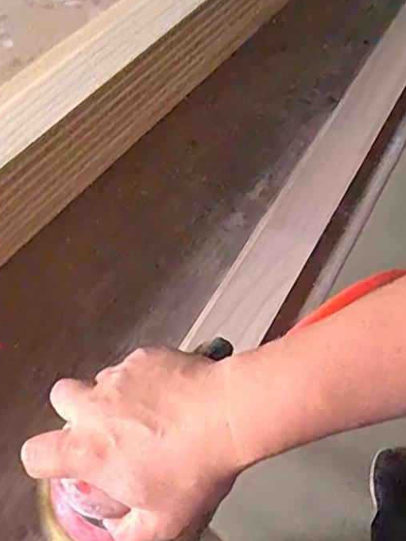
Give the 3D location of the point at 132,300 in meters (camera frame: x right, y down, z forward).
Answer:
(-0.066, 0.028, 0.537)

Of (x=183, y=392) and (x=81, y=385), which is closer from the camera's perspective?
(x=183, y=392)

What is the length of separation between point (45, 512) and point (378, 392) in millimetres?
254

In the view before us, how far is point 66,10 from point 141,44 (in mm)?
287

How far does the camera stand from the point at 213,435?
31.2 cm

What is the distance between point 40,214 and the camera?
536mm

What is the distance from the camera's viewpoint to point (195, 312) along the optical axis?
1.759 feet

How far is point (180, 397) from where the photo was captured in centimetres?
32.8

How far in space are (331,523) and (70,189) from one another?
1.006 m

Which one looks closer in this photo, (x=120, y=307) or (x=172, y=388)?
(x=172, y=388)

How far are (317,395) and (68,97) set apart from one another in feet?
1.420

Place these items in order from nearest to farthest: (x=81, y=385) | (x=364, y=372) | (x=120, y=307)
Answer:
(x=364, y=372)
(x=81, y=385)
(x=120, y=307)

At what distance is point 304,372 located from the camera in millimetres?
305

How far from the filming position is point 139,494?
0.325m

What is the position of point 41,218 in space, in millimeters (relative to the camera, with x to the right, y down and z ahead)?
(-152, -49, 534)

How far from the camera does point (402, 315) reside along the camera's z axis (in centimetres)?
30.0

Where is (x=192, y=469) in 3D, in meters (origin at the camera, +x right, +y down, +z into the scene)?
(-0.006, 0.108, 0.316)

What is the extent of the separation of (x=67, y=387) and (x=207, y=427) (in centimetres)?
10.8

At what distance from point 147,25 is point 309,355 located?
39.7 centimetres

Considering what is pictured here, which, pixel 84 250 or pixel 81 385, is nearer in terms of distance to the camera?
pixel 81 385

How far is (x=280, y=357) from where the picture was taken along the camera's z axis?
1.025 feet

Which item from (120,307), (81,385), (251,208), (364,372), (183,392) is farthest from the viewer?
(251,208)

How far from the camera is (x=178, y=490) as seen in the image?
31.9 cm
